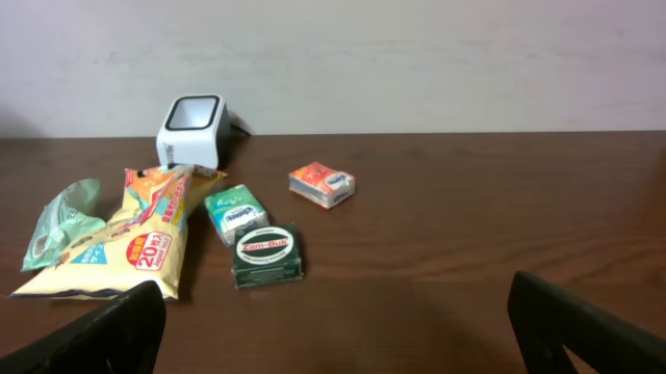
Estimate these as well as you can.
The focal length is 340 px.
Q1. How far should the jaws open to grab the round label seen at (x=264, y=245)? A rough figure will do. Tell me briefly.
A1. The physical width of the round label seen at (x=264, y=245) comes out to 2 inches.

